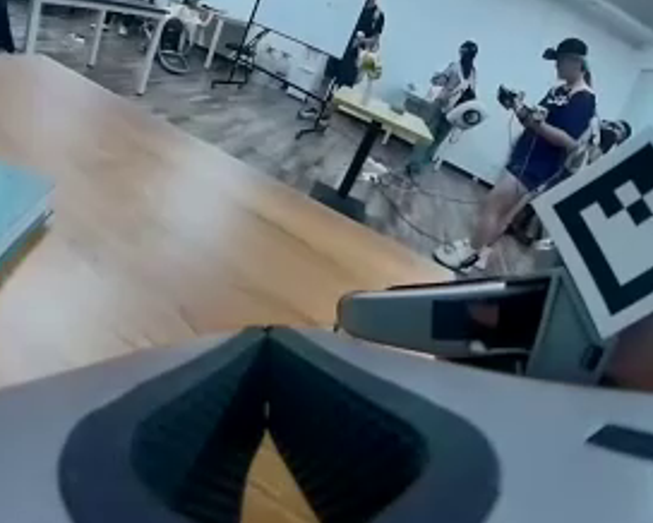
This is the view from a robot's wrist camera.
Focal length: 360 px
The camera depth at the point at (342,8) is 2.72 m.
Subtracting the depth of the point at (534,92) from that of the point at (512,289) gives -3.81 m.
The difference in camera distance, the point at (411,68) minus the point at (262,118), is 0.86 m.
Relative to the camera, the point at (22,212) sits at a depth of 0.24 m.
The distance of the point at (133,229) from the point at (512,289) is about 0.34 m.
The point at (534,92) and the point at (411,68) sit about 1.58 m from each other.
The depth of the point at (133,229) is 0.35 m.
